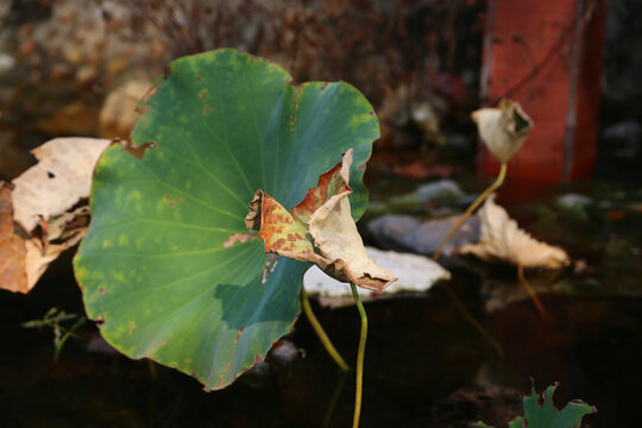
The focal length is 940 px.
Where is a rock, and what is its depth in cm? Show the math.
Position in the image: (388, 259)
Edges: (306, 287), (446, 270)
Size in the image = √((446 − 306)² + (287 − 270)²) = 141 px
Physical size ≈ 18.4 cm
Depth = focal length × physical size / size in the image = 940 × 18.4 / 141 = 122.7 cm
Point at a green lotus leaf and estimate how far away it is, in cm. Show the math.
Position in the image: (201, 208)
Edges: (139, 356), (282, 70)
Size in the image = √((282 − 139)² + (356 − 70)²) = 320 px
Physical size ≈ 31.2 cm
Depth = focal length × physical size / size in the image = 940 × 31.2 / 320 = 91.7 cm
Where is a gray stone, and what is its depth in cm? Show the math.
Position in the image: (422, 233)
Edges: (369, 231), (478, 234)
Size in the image = √((478 − 369)² + (234 − 231)²) = 109 px
Physical size ≈ 16.7 cm
Depth = focal length × physical size / size in the image = 940 × 16.7 / 109 = 144.0 cm
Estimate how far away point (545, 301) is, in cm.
118.5
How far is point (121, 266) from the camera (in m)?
0.907
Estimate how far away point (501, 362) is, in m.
1.036
